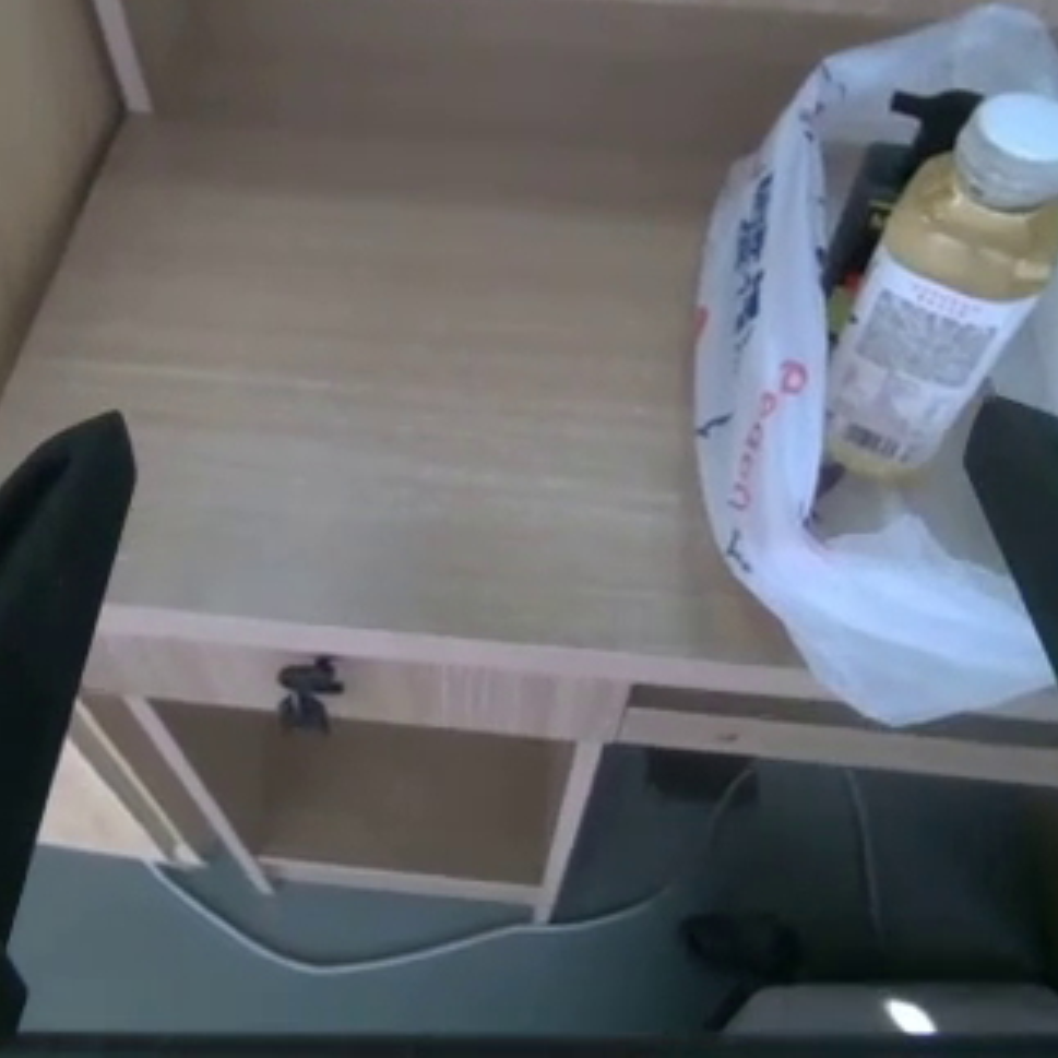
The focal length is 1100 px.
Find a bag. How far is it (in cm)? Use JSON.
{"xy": [872, 565], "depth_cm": 37.8}
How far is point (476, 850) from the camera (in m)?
0.995
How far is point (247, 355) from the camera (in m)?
0.546
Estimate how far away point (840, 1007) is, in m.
1.021
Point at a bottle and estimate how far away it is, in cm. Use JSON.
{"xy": [981, 221], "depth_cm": 39.0}
